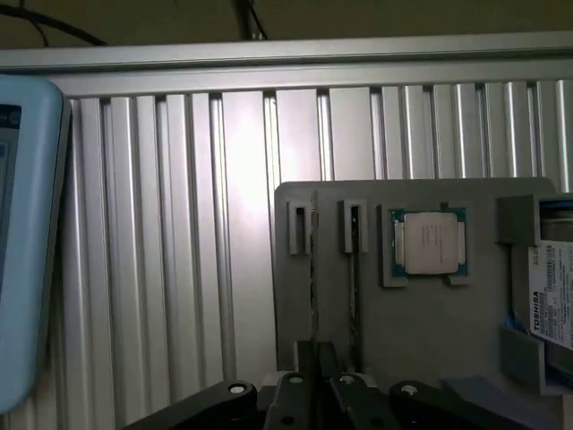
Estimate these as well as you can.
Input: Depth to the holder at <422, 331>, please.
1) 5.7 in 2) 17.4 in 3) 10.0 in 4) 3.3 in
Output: 3
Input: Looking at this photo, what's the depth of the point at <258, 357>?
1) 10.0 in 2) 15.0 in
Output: 1
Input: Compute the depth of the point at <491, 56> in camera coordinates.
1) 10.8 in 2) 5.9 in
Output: 1
